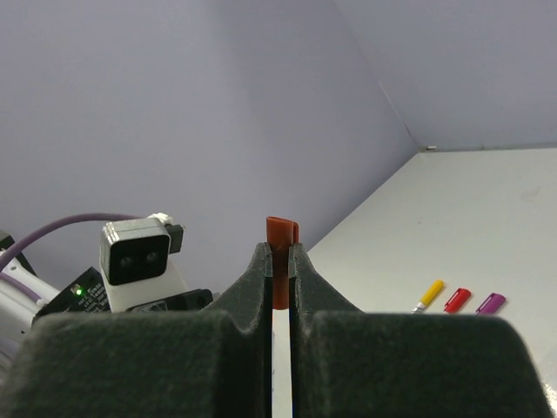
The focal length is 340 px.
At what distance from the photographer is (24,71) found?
62.7 centimetres

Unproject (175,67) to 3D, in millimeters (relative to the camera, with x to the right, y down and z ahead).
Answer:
(-226, -303, 704)

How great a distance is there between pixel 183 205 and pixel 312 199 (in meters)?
0.31

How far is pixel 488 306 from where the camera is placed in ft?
1.28

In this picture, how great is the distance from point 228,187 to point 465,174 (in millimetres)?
492

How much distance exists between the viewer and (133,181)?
0.71 m

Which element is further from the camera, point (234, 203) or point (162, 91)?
point (234, 203)

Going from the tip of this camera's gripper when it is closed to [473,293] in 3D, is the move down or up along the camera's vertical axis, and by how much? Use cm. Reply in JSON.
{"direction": "down", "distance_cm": 8.5}

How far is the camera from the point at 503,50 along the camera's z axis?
0.55 meters

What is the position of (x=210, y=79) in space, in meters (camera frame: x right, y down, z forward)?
(-0.159, -0.287, 0.729)

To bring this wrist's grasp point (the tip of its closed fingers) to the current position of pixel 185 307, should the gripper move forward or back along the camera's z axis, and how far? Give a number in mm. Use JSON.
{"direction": "forward", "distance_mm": 98}

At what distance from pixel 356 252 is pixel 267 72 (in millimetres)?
441

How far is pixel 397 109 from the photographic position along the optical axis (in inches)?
34.08

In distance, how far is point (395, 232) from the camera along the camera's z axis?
64.9cm

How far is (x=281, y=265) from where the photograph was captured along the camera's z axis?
0.12m

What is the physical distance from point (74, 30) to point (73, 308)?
0.61 metres

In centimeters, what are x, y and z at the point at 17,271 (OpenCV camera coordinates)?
(-31.0, 6.7, 39.2)

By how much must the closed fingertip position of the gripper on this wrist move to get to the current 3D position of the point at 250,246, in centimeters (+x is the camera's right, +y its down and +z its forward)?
(-8.0, 6.3, 66.1)

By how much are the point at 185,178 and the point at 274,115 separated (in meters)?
0.25

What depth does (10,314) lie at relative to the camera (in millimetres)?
372

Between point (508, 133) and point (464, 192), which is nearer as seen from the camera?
point (464, 192)

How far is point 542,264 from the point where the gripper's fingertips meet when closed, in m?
0.40

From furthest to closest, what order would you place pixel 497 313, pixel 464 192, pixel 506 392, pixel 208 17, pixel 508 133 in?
pixel 208 17, pixel 508 133, pixel 464 192, pixel 497 313, pixel 506 392

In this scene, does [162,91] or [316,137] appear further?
[316,137]

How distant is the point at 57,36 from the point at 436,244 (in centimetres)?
77.8

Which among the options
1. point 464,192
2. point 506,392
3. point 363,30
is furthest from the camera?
point 363,30

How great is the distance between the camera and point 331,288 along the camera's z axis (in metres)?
0.09
